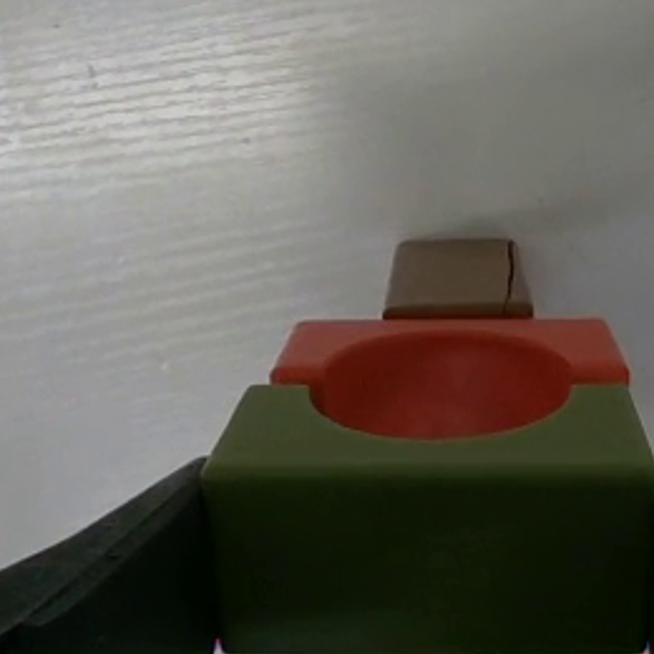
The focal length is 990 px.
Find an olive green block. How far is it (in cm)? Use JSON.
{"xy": [433, 564], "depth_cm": 13.1}
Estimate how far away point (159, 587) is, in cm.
11.4
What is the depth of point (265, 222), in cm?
24.2
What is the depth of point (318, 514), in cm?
12.9
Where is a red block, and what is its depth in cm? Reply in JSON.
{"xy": [446, 376], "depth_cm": 16.9}
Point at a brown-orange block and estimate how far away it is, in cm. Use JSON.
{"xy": [454, 280], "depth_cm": 20.7}
